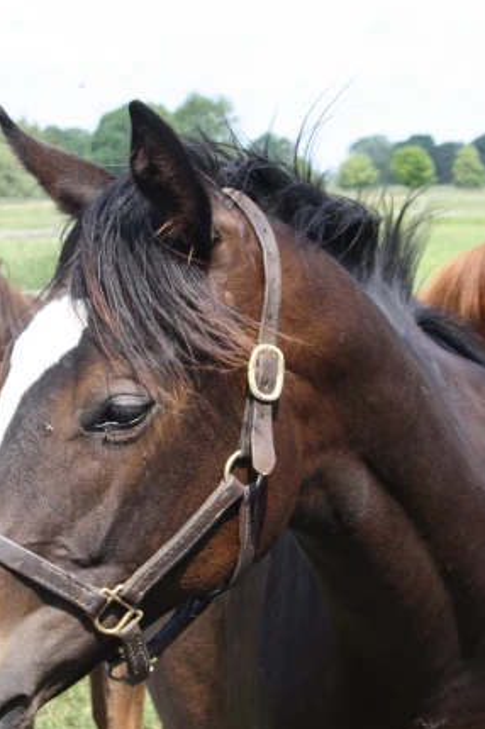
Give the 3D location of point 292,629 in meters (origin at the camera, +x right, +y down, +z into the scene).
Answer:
(0.10, 0.52, 2.54)

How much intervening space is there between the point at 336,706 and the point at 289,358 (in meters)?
0.74

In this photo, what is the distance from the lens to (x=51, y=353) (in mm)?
1896

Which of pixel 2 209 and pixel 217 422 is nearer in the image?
pixel 217 422

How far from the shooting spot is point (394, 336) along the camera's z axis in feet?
7.34

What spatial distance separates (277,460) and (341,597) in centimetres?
41

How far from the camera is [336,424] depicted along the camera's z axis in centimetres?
208

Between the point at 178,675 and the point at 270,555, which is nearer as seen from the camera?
the point at 270,555

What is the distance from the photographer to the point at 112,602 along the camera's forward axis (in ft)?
6.11

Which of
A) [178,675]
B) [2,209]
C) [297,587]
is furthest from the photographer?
[2,209]

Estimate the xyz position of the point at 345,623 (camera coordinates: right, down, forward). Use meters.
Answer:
(0.18, 0.46, 2.29)

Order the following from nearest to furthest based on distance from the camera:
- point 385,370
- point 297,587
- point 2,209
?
point 385,370 → point 297,587 → point 2,209

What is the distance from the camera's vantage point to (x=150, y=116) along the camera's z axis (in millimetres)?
1832

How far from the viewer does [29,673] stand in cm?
180

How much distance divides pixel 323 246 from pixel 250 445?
54 centimetres

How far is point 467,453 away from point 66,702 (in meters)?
4.25

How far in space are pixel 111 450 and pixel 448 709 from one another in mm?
882

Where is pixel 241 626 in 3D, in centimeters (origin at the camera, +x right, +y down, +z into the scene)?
(0, 58, 286)

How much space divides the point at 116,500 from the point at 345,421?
0.43m

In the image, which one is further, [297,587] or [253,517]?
[297,587]

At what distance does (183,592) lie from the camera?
6.41 ft

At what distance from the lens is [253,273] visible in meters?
2.02

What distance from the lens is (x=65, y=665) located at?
185cm
